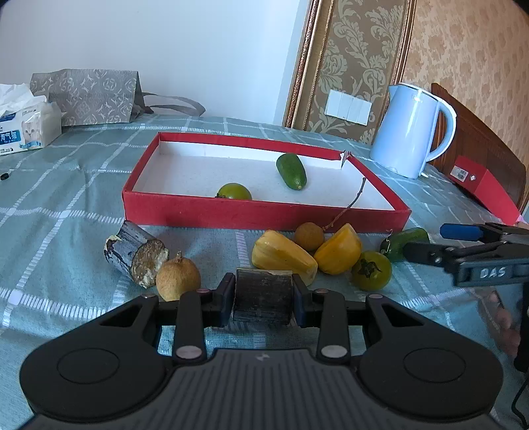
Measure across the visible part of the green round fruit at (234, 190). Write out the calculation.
Real size ≈ 2.8 cm
Edge pixels: (219, 190), (249, 191)
Size in the image = sqrt((249 - 219)^2 + (191 - 190)^2) = 30 px
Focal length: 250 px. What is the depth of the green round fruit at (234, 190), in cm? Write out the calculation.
Distance = focal length * real size / size in the image = 250 * 2.8 / 30 = 23.3 cm
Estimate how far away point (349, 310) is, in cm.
9.2
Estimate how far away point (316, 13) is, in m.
0.532
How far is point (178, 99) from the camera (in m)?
0.552
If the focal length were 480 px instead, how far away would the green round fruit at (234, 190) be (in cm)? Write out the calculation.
Distance = focal length * real size / size in the image = 480 * 2.8 / 30 = 44.8 cm
